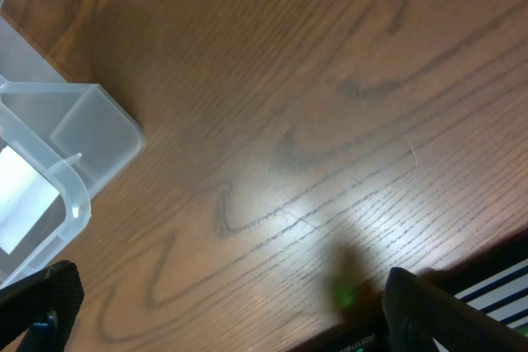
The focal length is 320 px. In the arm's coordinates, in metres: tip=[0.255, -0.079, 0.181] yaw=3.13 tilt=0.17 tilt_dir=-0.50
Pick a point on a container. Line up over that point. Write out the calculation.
Container: pixel (58, 118)
Where the gripper would land: (262, 139)
Offset right in the image ≈ -0.190 m
Offset up in the image ≈ 0.013 m
Image right, in the arm's axes = (cos(yaw), sin(yaw)) = (cos(3.13), sin(3.13)) = (-1.000, 0.012)
Image up, in the arm's axes = (-sin(yaw), cos(yaw)) = (-0.012, -1.000)
Move = offset right × image right + offset up × image up = -0.190 × (-1.000, 0.012) + 0.013 × (-0.012, -1.000) = (0.190, -0.015) m
New position = tip + move = (0.255, -0.079) + (0.190, -0.015) = (0.445, -0.094) m
Distance to move = √(0.190² + (-0.015)²) = 0.191 m
Already lined up (within 0.02 m)? 0.191 ≥ 0.02, so no
